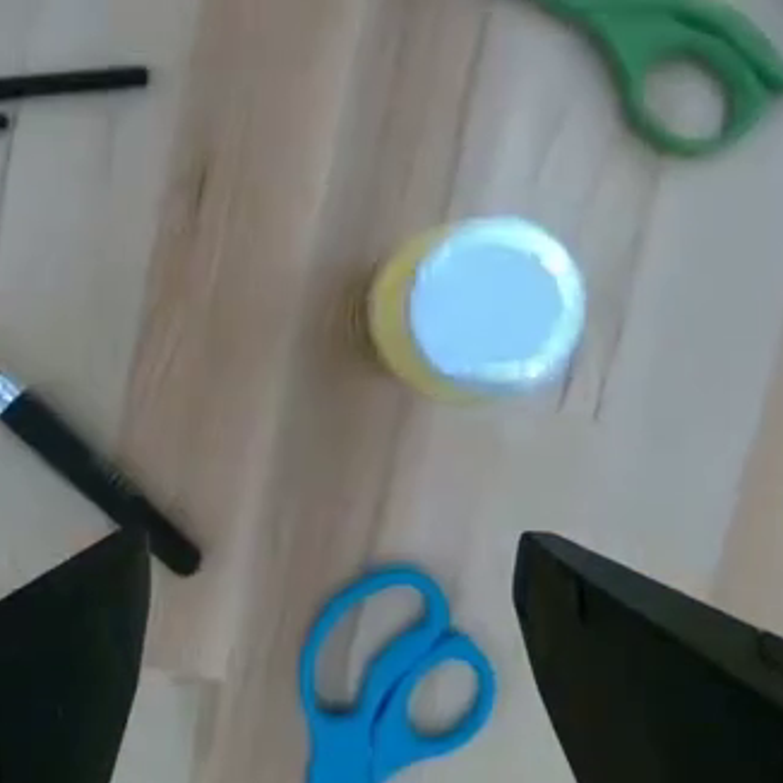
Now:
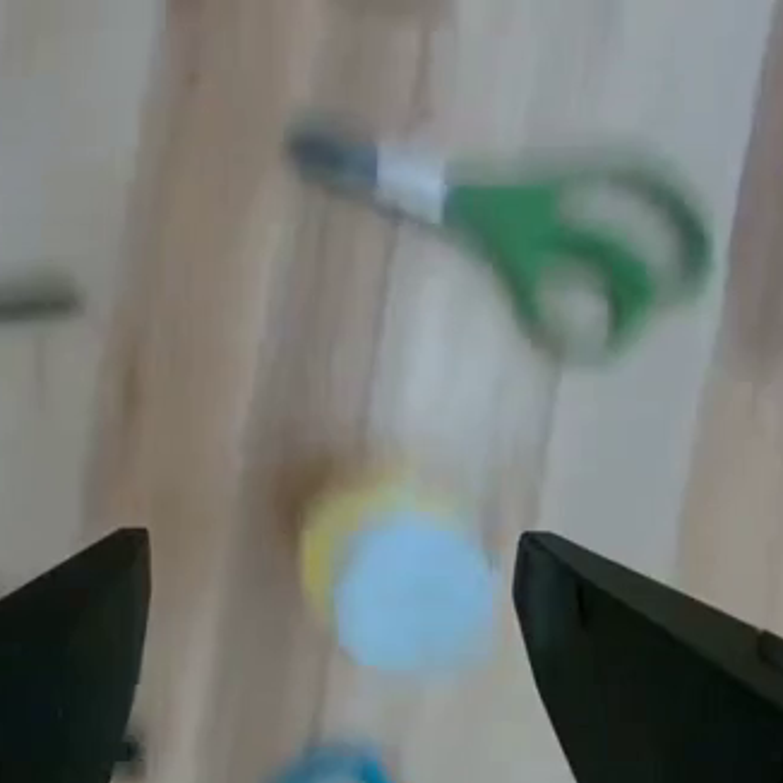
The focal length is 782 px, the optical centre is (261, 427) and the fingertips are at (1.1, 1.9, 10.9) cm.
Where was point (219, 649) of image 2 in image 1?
[279, 451]
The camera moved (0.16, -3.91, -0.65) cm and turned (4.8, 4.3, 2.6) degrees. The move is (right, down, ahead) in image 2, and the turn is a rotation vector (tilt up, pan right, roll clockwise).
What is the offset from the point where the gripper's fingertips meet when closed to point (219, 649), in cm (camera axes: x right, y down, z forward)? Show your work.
Same point in image 1: (279, 451)
Lens distortion: small
Without the rotation = (279, 451) rotated by (-4.8, -4.3, -2.6) degrees = (223, 517)
Parallax in y = 517 - 649 = -132 px
Pixels from centre = 517 - 427 = 90 px
Depth = (focal length · move down - pixels from centre · move ahead) / parallax = (782 · (-3.91) - 90 · (-0.65)) / (-132) = (-3057.62 - (-58.5)) / (-132) = -2999.12 / (-132) = 22.7 cm
Right of the camera = (x - centre x) · depth / focal length = (219 - 261) · 22.7 / 782 = -1.2 cm
Down from the camera = (y - centre y) · depth / focal length = (649 - 427) · 22.7 / 782 = 6.4 cm
Offset = (right, down, depth) - fingertips = (-1.2, 6.4, 22.7) - (1.1, 1.9, 10.9) = (-2.3, 4.5, 11.8) cm
Would closing now pinch that exact spot? no
